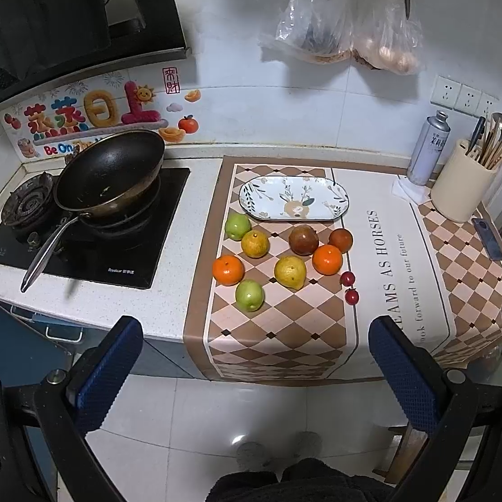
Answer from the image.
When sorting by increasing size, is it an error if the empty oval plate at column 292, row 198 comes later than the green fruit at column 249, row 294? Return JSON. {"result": "no"}
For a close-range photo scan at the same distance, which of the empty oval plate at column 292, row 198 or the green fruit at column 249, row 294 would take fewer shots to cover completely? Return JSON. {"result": "the green fruit"}
